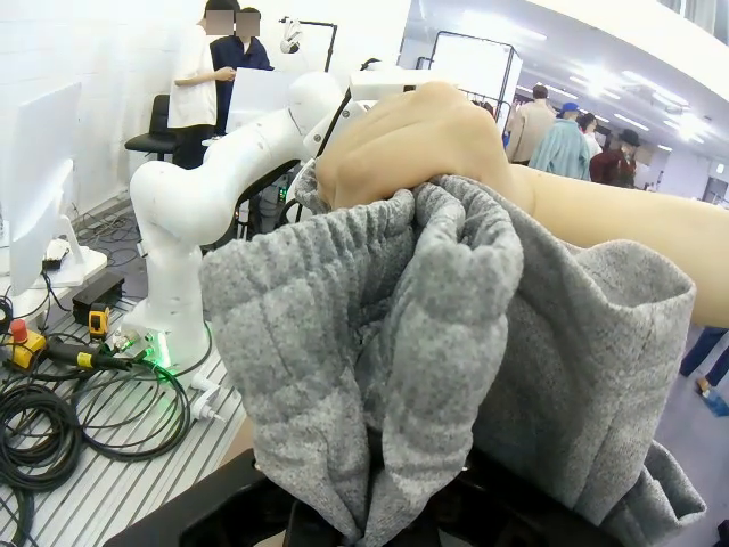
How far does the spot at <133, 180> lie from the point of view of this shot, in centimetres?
approx. 65.0 cm

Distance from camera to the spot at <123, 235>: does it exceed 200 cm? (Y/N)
Y

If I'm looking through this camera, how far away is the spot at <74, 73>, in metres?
approx. 2.004 m

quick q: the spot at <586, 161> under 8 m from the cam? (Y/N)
Y

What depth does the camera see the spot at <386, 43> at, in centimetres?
approx. 344.5 cm

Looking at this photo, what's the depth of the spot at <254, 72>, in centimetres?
approx. 181.7 cm

